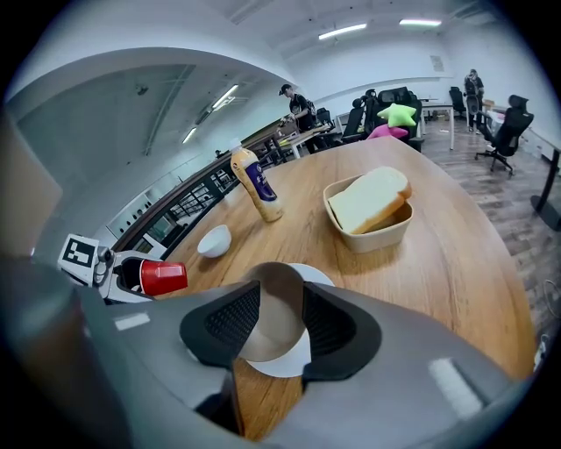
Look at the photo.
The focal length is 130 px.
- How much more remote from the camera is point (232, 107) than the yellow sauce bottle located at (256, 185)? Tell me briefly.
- It's 3.89 m deeper.
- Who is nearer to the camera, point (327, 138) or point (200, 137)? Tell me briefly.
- Point (327, 138) is closest.
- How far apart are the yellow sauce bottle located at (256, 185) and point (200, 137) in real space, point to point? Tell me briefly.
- Around 6.64 m, point to point.
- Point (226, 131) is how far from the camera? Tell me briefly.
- Its depth is about 4.75 m.
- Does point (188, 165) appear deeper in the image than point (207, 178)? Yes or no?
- Yes.
